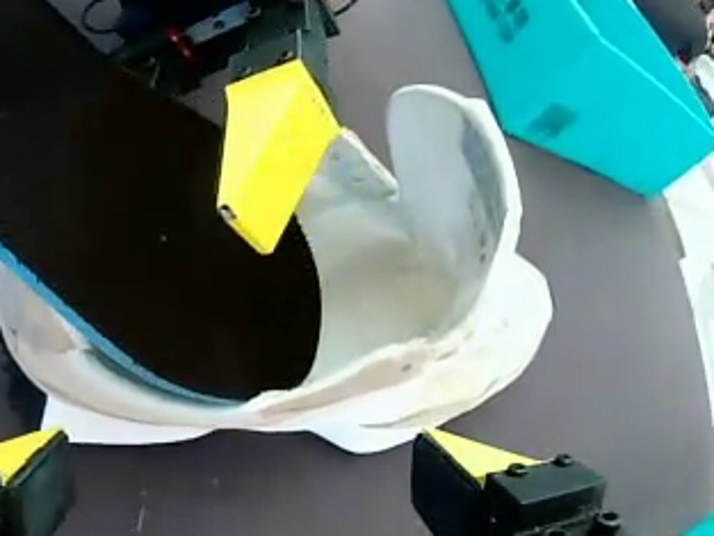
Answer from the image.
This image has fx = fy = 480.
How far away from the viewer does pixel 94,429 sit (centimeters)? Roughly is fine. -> 17 cm.
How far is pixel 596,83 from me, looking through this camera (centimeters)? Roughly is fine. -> 38 cm.
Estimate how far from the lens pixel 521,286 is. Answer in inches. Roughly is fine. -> 10 in.
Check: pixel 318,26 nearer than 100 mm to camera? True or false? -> False.
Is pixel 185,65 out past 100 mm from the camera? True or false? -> True.
